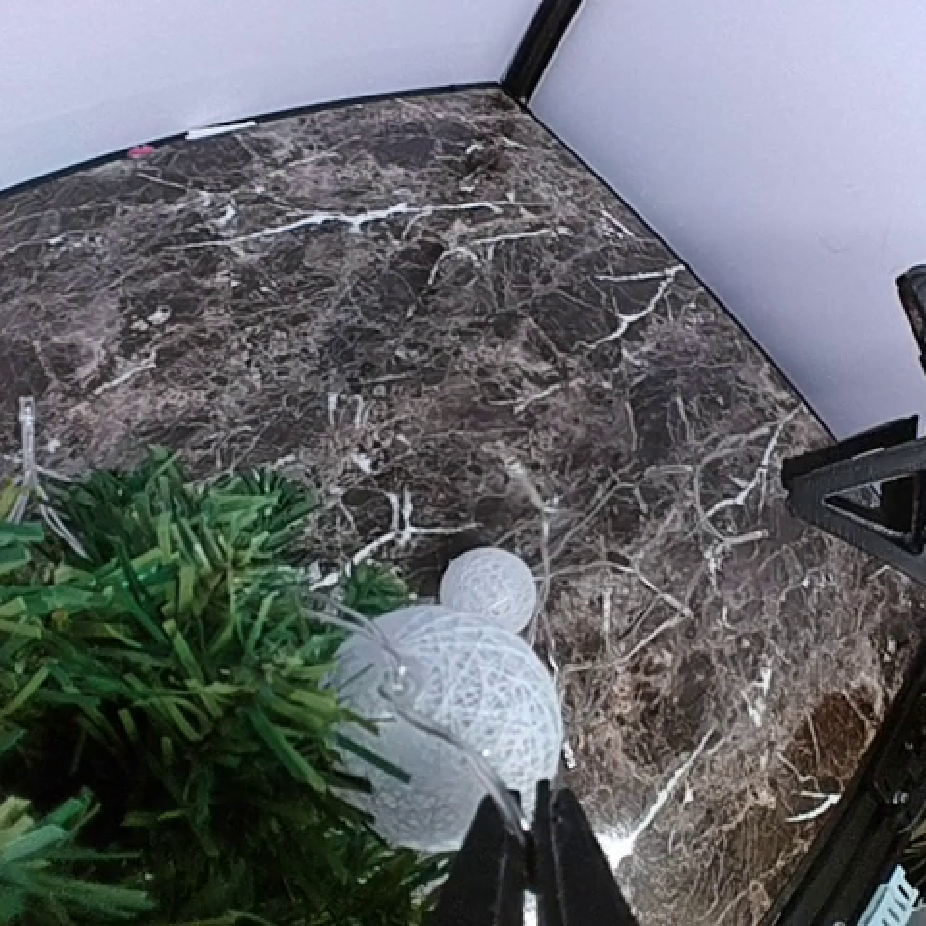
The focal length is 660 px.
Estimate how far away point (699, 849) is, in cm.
33.8
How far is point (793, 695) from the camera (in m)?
0.417
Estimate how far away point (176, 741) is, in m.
0.146
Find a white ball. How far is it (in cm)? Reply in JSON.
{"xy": [489, 583], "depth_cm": 35.2}
